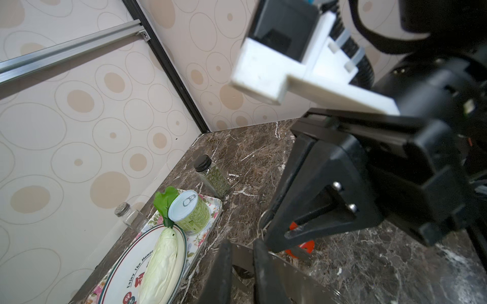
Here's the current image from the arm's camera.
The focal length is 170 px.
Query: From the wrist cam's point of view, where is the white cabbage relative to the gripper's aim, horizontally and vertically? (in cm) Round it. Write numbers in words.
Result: Left by fifteen centimetres, down by twenty-three centimetres
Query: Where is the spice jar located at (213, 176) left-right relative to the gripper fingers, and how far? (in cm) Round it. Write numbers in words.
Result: Left by seven centimetres
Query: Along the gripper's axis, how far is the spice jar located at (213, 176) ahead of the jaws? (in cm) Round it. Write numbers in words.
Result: Twenty-eight centimetres
